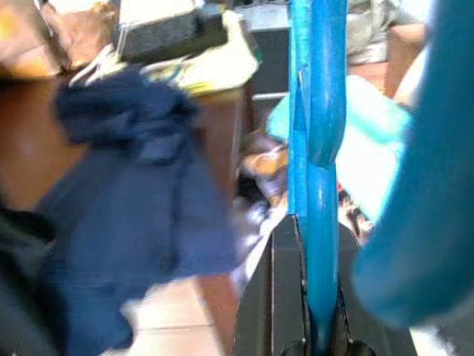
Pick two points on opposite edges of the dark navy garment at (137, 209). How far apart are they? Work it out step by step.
Physical size ~ 16.7 cm
Edge pixels: (56, 236), (214, 185)
Apparent size = sqrt((214 - 56)**2 + (236 - 185)**2) = 166 px
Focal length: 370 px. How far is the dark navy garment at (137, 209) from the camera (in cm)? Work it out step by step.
Distance = focal length * physical size / apparent size = 370 * 16.7 / 166 = 37.2 cm
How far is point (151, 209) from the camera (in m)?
0.379
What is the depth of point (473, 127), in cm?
4.1
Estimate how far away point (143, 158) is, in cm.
42.6
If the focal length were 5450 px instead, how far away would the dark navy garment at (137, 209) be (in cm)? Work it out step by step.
Distance = focal length * physical size / apparent size = 5450 * 16.7 / 166 = 548.3 cm
